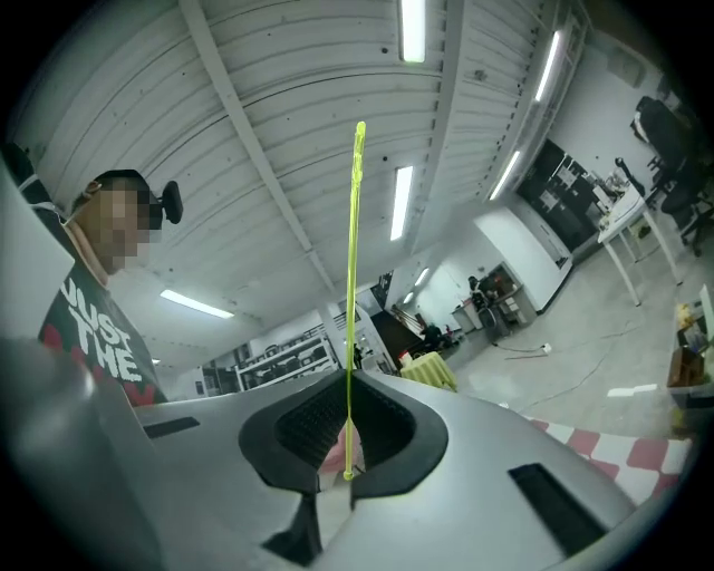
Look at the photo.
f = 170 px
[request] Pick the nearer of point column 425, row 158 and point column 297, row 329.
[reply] point column 425, row 158
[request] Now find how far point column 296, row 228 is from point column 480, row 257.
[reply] approximately 12.8 feet
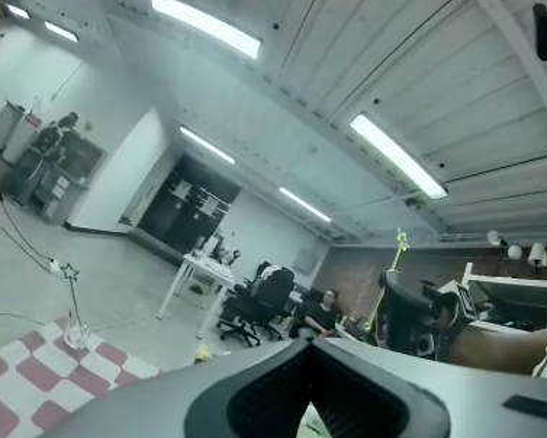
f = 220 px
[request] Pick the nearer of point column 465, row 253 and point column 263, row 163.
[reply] point column 465, row 253
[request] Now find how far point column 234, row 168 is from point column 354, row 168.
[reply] approximately 9.1 feet
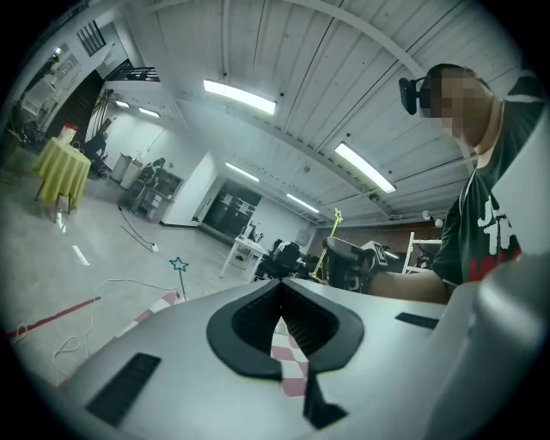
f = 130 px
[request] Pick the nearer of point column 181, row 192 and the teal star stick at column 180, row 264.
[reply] the teal star stick at column 180, row 264
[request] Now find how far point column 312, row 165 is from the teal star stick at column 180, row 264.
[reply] approximately 10.9 feet
